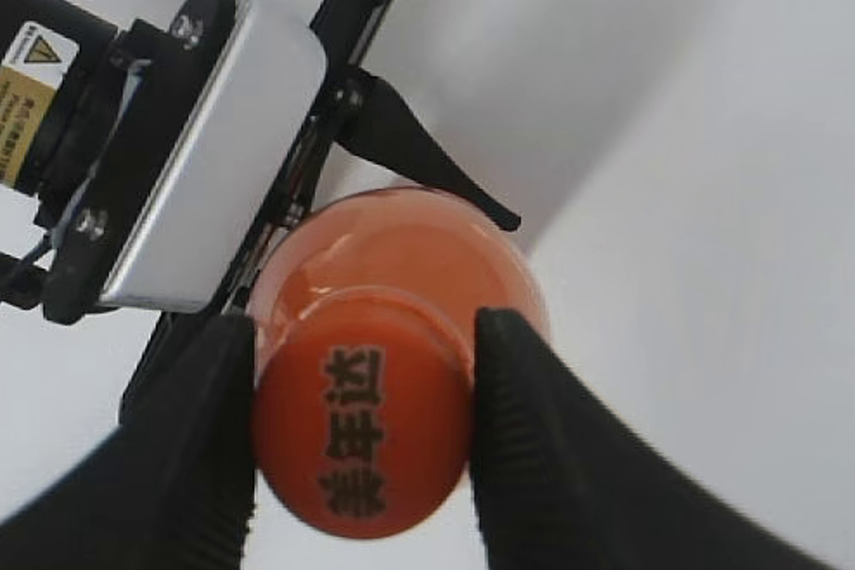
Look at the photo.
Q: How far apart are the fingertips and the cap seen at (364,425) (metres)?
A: 0.013 meters
